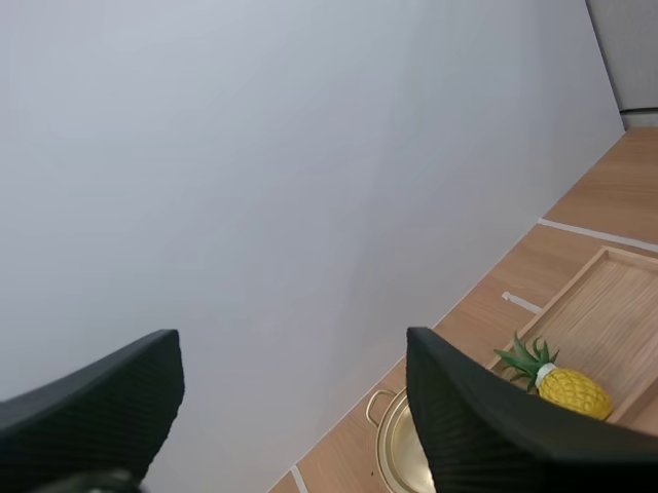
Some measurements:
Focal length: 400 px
(1) Is distance camera to point <81, 73> smaller than 30 inches? Reply YES or NO.
Solution: YES.
(2) Which one is closer to the lens, point <116, 138> or point <291, 411>, in this image?
Solution: I'd say point <116, 138>.
(3) Estimate how far from the lens point <375, 220> is. Report lengths in inches.
Solution: Estimated at 23.4 inches.
(4) Could you tell me how far apart point <81, 73> and point <3, 223> really are? Report lengths in inches.
Solution: Approximately 6.9 inches.
(5) Which object lies further away from the lens, point <341, 63> or point <3, 223>?
Solution: The more distant is point <341, 63>.
(6) Depth reading at point <250, 116>? Report lengths in inches.
Solution: Looks like 19.1 inches.
